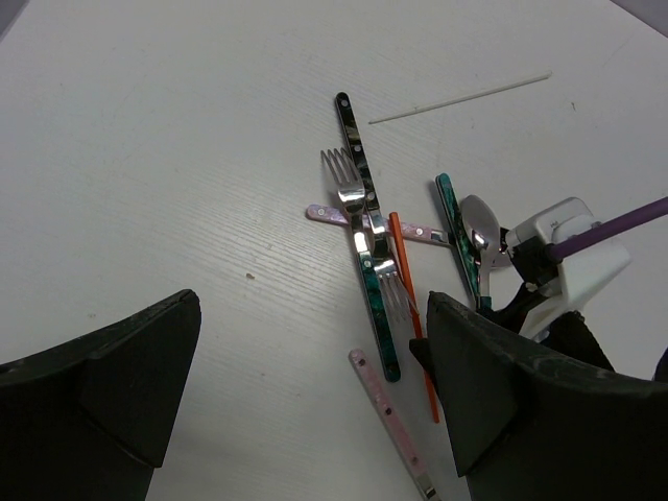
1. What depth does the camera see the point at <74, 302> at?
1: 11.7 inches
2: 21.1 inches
1
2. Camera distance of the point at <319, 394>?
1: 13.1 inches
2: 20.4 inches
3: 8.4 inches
1
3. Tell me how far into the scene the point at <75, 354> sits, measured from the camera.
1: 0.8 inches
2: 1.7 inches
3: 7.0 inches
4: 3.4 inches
4
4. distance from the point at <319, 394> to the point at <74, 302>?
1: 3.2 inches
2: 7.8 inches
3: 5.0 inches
2
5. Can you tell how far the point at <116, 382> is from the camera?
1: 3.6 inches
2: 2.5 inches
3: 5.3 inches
1
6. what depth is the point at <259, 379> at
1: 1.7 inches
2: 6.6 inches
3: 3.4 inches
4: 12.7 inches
4
